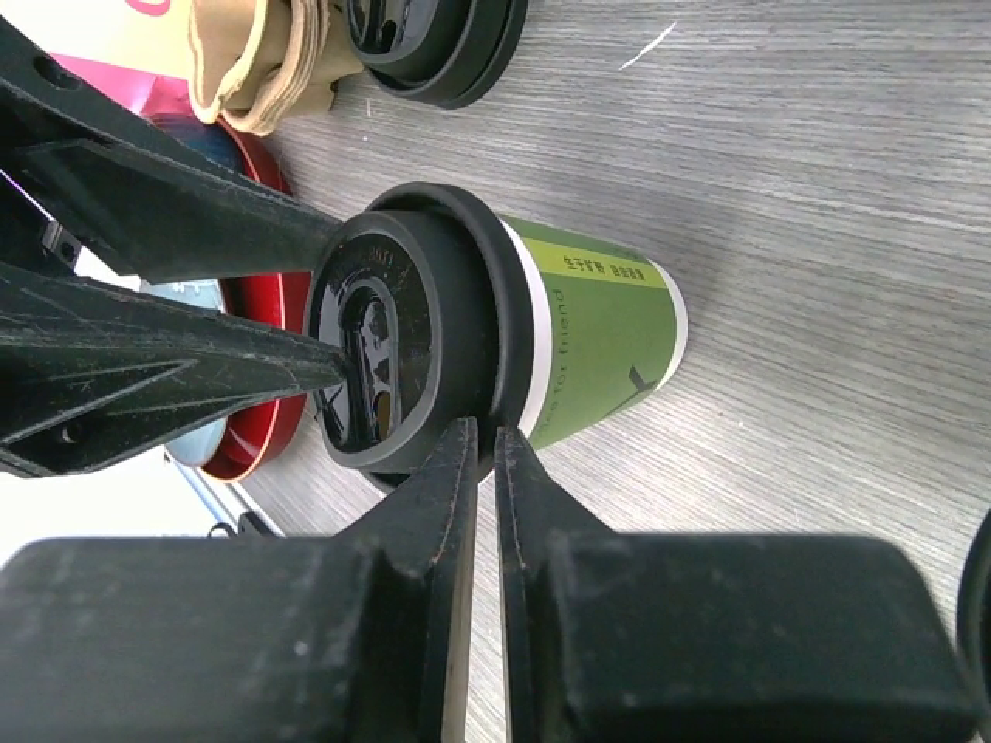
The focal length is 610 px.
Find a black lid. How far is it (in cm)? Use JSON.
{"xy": [445, 53], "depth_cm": 26.8}
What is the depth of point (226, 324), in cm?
14.5
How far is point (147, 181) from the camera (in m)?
0.153
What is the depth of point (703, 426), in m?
0.230
